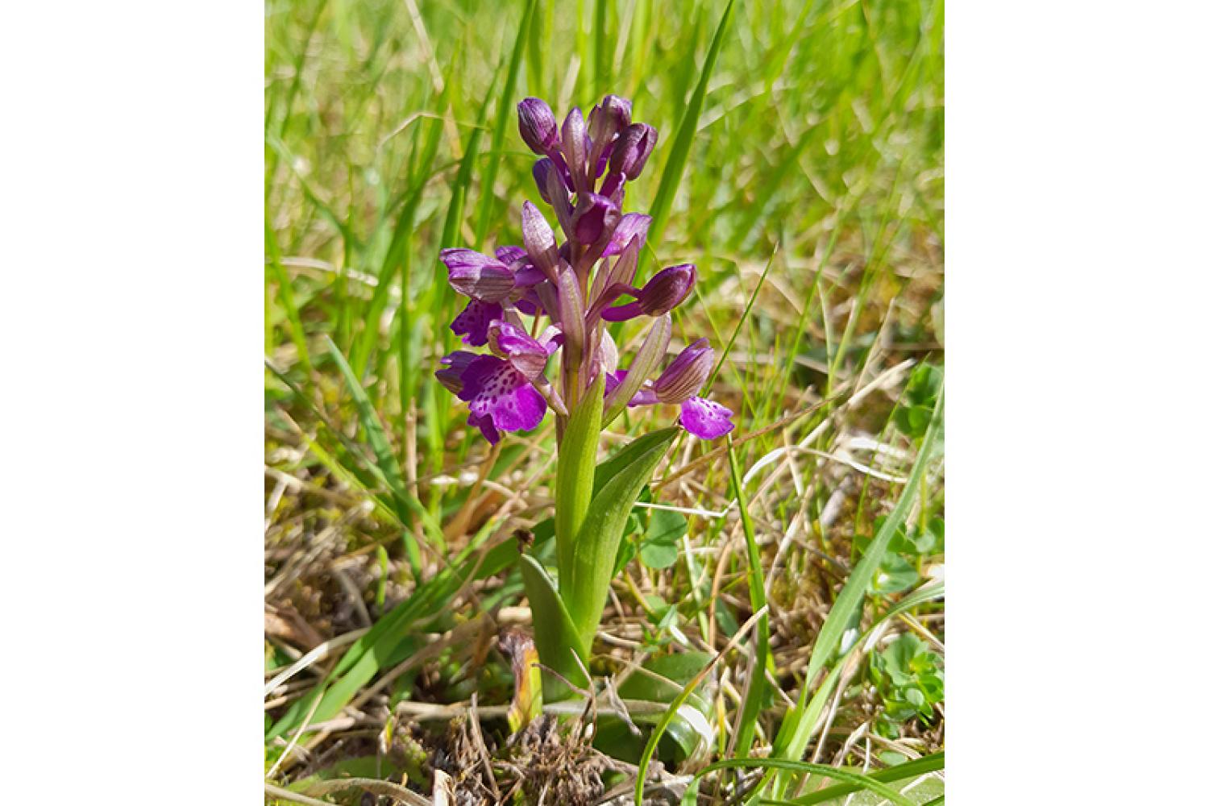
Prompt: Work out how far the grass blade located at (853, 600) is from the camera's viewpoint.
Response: roughly 241 mm

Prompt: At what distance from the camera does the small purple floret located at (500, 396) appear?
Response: roughly 223 mm

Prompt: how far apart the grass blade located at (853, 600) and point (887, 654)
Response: roughly 14 mm

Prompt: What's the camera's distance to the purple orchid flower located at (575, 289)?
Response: roughly 218 mm

